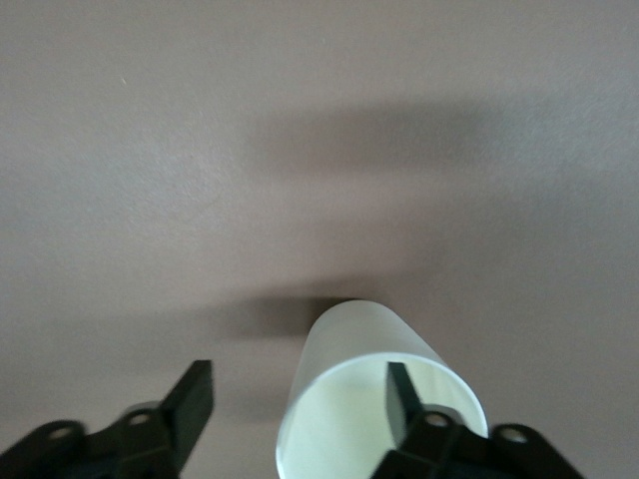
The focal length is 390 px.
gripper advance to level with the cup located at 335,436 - 1.8 cm
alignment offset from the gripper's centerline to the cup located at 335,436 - right by 1.7 cm / down by 3.2 cm
